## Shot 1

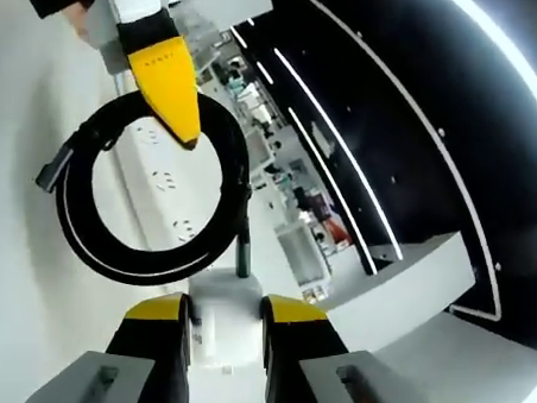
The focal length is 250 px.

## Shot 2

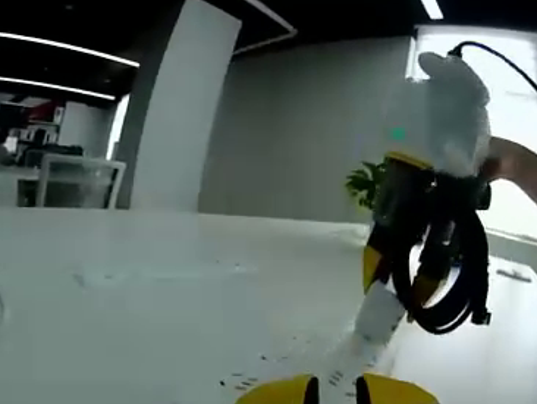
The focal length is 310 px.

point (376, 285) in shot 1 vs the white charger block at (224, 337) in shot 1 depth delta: 8 feet
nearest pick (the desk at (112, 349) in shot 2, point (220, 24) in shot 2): The desk at (112, 349) in shot 2
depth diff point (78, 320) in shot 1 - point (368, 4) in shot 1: -7 feet
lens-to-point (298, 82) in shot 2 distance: 10 feet
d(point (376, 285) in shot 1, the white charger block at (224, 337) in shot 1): 9 feet
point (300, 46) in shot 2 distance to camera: 10 feet
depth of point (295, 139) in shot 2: 10 feet
